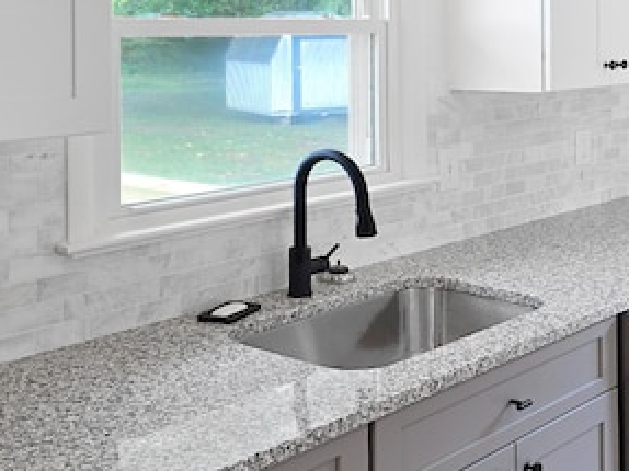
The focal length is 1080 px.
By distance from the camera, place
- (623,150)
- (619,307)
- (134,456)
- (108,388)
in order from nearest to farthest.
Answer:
(134,456), (108,388), (619,307), (623,150)

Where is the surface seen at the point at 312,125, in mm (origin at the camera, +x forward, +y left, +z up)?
(2867, 3, 288)

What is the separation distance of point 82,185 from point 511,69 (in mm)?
1301

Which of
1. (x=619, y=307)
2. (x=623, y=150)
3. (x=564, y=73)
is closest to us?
(x=619, y=307)

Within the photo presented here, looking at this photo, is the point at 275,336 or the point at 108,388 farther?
the point at 275,336

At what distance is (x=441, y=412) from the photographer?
6.50 ft

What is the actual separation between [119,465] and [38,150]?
82 cm

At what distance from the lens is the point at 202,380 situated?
201 cm

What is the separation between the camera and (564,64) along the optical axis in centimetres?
298

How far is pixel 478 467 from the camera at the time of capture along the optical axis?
207 cm

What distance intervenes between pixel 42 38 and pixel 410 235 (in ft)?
4.88

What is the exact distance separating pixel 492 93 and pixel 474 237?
0.44 m

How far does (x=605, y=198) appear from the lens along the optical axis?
3850 mm

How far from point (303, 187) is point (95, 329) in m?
0.57

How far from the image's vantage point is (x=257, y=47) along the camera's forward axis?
2.70m

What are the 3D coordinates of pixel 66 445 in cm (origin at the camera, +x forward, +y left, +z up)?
(170, 38, -32)

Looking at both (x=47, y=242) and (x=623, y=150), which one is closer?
(x=47, y=242)

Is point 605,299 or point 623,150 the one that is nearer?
point 605,299

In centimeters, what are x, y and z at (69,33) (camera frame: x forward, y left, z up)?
(182, 39, 33)

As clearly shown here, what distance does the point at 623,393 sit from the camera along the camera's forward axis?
2464 mm

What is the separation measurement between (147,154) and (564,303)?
1.00 meters

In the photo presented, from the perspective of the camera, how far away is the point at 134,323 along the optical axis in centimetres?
239

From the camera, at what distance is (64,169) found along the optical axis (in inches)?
88.2
